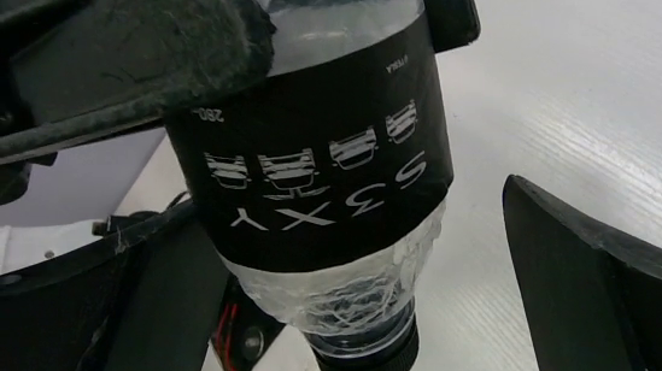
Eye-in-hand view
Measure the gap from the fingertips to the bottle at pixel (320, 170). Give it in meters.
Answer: 0.062 metres
